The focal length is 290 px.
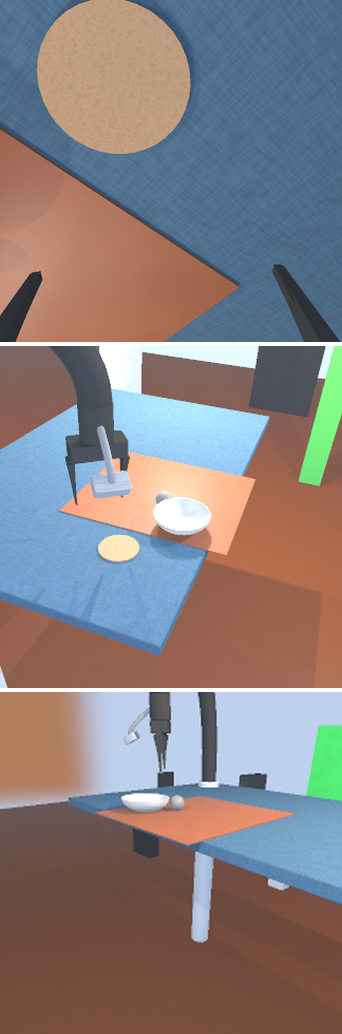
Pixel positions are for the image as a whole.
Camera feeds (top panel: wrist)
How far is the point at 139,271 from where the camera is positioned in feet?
0.831

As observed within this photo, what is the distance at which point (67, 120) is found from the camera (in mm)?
184

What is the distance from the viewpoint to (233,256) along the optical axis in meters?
0.254

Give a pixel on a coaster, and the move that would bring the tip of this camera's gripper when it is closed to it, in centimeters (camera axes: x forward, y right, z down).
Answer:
(113, 76), offset (5.2, -2.9, -9.9)

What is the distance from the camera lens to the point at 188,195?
0.221m

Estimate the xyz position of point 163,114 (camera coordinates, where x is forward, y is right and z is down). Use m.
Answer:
(0.186, -0.005, -0.036)

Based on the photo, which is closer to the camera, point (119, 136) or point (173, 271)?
point (119, 136)

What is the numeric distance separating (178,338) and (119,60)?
0.282 metres

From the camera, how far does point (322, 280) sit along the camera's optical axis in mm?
276

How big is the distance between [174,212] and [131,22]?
13.6 cm

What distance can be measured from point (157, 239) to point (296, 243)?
12.1cm

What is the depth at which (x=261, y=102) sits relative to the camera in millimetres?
189

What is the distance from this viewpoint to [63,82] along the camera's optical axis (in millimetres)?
173

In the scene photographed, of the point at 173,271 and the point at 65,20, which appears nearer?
the point at 65,20

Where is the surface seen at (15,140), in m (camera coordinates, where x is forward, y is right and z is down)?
(0.190, -0.102, -0.020)

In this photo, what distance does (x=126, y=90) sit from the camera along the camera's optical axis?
177mm

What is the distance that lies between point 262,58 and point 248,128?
4.5cm
